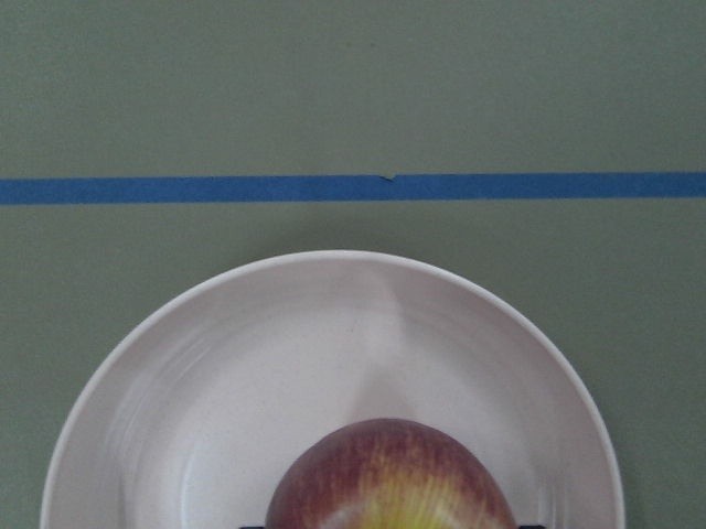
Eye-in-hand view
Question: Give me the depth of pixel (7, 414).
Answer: 20.1 cm

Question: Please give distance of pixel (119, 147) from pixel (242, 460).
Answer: 12.9 cm

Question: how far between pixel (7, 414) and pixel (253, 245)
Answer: 11.8 cm

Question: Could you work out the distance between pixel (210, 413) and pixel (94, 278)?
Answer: 7.0 cm

